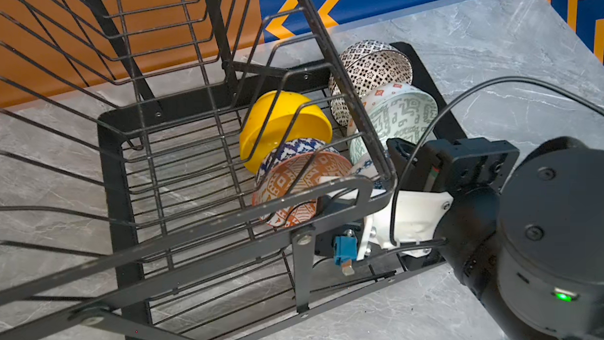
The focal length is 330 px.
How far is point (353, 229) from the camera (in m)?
0.21
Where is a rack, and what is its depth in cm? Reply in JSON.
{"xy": [28, 190], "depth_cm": 40.6}
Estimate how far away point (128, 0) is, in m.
0.42
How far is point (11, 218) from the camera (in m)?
0.39
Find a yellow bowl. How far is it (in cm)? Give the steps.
Position in the image: (313, 125)
Edges: (239, 141), (320, 108)
Span in the image = √((320 − 239)² + (141 − 108)²) = 87 px
Actual span ≈ 9.3 cm
Depth = focal length × actual span ÷ span in the image = 330 × 9.3 ÷ 87 = 35.3 cm
